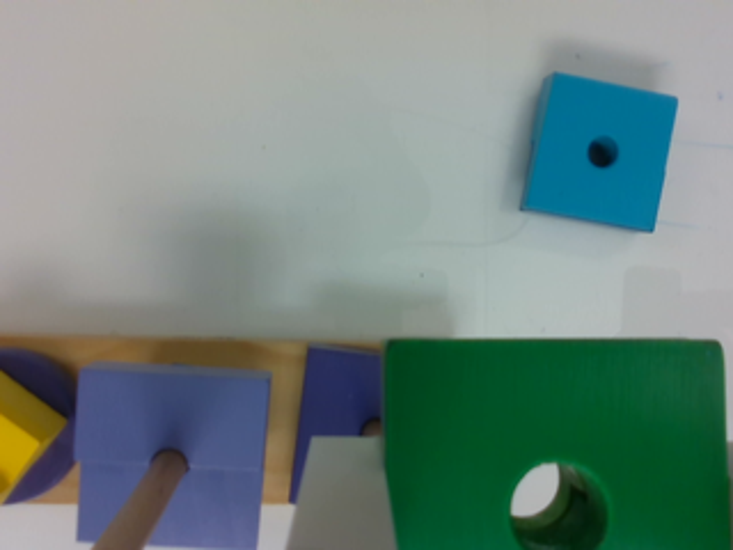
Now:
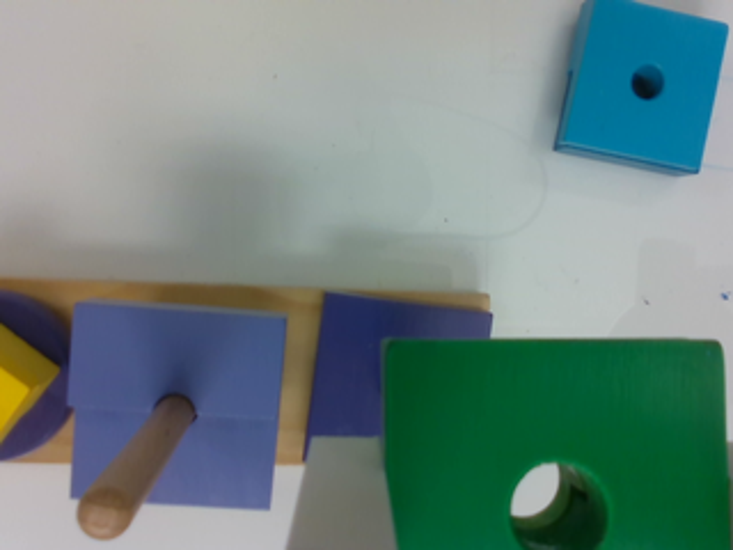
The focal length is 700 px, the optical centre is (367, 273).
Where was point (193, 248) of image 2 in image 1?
[189, 304]
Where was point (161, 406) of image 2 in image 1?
[156, 462]
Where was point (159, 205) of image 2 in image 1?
[157, 264]
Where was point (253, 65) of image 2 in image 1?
[243, 136]
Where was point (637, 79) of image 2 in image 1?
[594, 148]
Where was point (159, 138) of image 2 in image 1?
[157, 204]
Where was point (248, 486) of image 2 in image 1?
[236, 529]
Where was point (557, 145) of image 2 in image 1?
[522, 208]
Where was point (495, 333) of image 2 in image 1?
hidden
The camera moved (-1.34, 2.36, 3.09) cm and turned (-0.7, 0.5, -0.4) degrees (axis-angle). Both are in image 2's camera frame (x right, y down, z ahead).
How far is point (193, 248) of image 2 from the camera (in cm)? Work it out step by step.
Same point in image 1: (189, 304)
Lens distortion: small
Without the rotation = (189, 304) rotated by (0.7, -0.5, 0.4) degrees = (182, 294)
Shift in y = 294 − 248 = 46 px
Pixels from centre = 294 − 273 = 21 px
Depth = (focal length × move down − pixels from centre × move ahead) ÷ shift = (700 × 2.36 − 21 × 3.09) ÷ 46 = (1652 − 64.89) ÷ 46 = 1587.11 ÷ 46 = 34.5 cm
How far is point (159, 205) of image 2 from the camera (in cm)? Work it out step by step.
Same point in image 1: (157, 264)
Lens distortion: small
Without the rotation = (157, 264) rotated by (0.7, -0.5, 0.4) degrees = (150, 254)
Shift in y = 254 − 205 = 49 px
Pixels from centre = 254 − 273 = -19 px
Depth = (focal length × move down − pixels from centre × move ahead) ÷ shift = (700 × 2.36 − (-19) × 3.09) ÷ 49 = (1652 − (-58.71)) ÷ 49 = 1710.71 ÷ 49 = 34.9 cm
